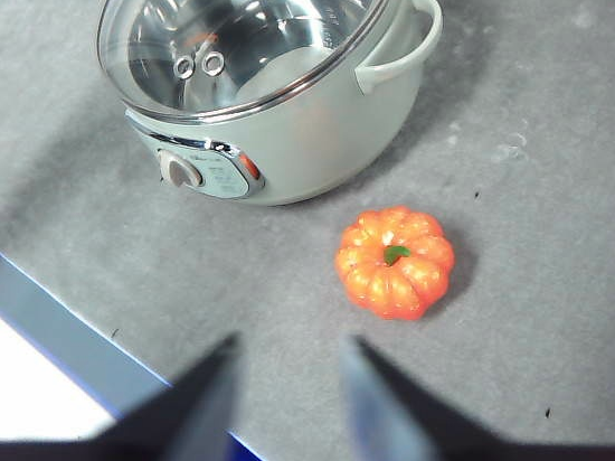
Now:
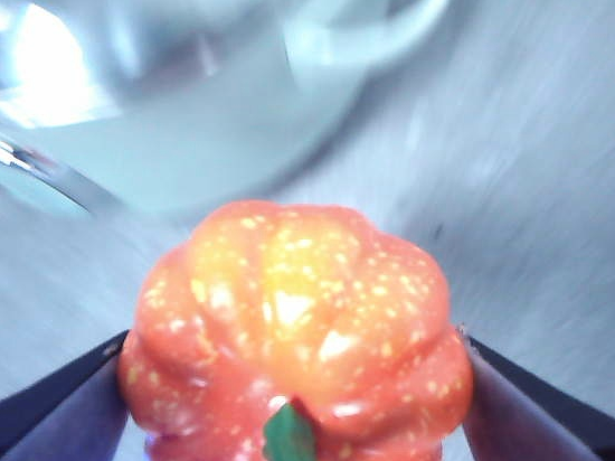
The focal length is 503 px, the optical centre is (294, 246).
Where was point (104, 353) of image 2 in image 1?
on the gripper
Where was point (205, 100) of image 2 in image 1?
[314, 99]
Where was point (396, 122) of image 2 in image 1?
[440, 132]
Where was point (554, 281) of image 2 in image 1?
[566, 216]
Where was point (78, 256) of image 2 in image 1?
[237, 240]
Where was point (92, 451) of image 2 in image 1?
on the gripper
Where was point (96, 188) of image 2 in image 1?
[256, 169]
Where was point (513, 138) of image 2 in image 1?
[523, 129]
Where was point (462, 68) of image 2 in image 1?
[481, 93]
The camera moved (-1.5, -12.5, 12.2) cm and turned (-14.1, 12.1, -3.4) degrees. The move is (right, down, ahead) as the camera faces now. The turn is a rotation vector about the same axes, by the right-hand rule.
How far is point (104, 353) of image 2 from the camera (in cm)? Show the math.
Match in image 1: it moves with the camera, so can't triangulate
Estimated depth ≈ 11.3 cm
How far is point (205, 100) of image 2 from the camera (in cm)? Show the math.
Match in image 1: (314, 99)
Lens distortion: small
Corrected for the turn = (314, 99) rotated by (14.1, -12.1, 3.4) degrees = (216, -54)
Shift in y = -54 - 100 = -154 px
Pixels from centre = -54 - 246 = -300 px
Depth = (focal length · move down - pixels from centre · move ahead) / shift = (503 · (-12.5) - (-300) · 12.2) / (-154) = (-6287.5 - (-3660)) / (-154) = -2627.5 / (-154) = 17.1 cm
